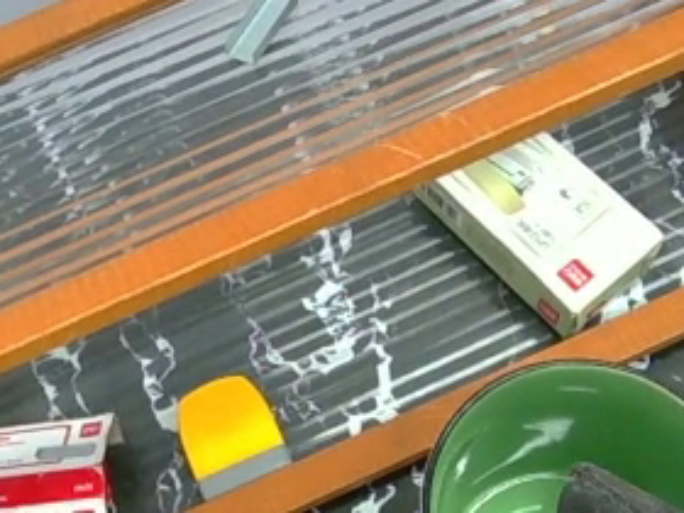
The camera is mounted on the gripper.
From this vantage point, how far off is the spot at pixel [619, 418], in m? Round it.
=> 0.34 m.
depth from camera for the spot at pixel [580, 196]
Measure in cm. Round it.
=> 45 cm.
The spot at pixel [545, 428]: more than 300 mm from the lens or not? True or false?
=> True.
